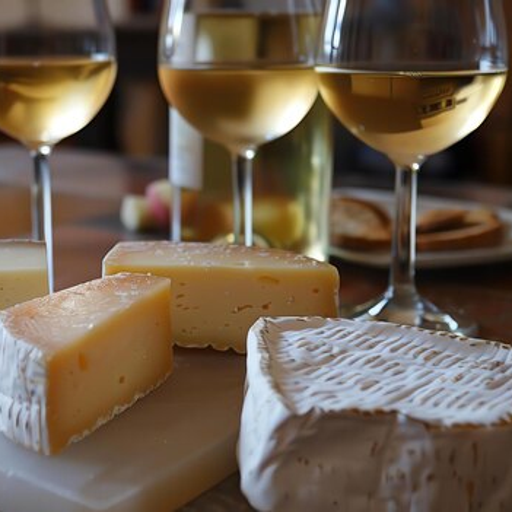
The wine glass base @ 412,315 sits 774 mm from the camera.
The wine glass stem @ 43,207 sits 853 mm from the camera.
The hard yellow cheese wedge @ 228,286 sits 717 mm from the camera.
The white plate @ 511,247 sits 883 mm from the camera.
Point 56,97 sits 830 mm from the camera.
Point 202,426 sits 639 mm from the camera.
Point 234,347 is at a depth of 719 mm.
